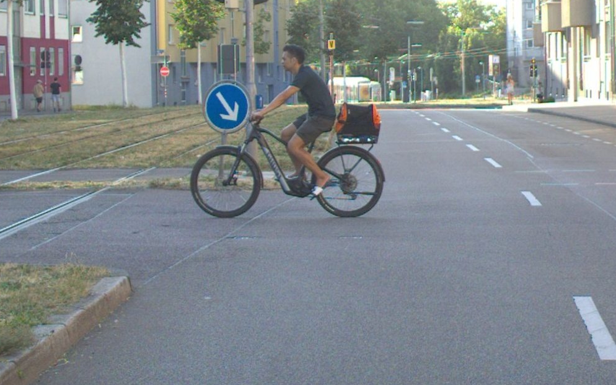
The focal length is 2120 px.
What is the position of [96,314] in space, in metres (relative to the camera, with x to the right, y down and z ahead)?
(-1.19, 0.68, 12.00)

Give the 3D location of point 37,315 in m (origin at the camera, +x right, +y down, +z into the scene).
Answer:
(-1.50, 0.67, 11.87)

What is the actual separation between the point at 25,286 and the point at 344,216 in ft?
27.3

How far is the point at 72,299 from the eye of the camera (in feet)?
41.2

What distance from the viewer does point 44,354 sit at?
10.1m

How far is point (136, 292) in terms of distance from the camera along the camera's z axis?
1360cm

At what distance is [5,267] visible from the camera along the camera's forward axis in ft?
49.8

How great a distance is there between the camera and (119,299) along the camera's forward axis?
1295 centimetres

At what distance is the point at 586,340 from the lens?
11.9 m

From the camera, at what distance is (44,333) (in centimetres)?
1003

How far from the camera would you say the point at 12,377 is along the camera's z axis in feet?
31.9

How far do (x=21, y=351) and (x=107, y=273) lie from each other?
13.2ft

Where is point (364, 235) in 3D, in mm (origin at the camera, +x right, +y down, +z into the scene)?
(504, 378, 18940)

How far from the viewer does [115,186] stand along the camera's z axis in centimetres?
2623
